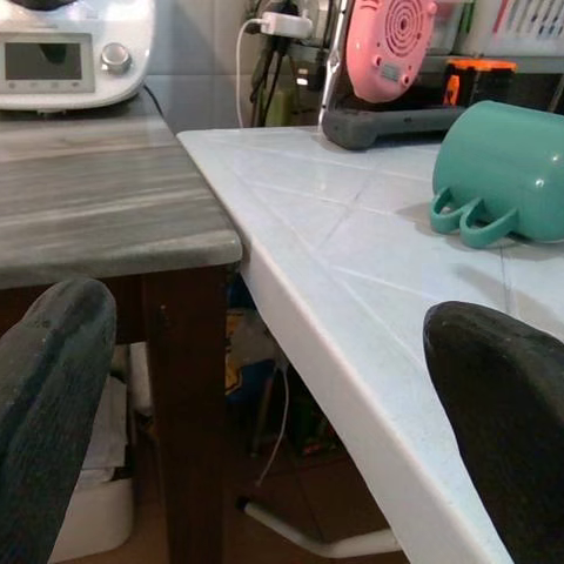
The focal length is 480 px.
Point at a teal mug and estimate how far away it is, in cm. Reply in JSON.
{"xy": [522, 170], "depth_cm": 28.8}
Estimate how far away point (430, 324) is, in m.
0.098
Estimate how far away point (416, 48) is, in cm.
58.8
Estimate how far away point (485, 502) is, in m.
0.079
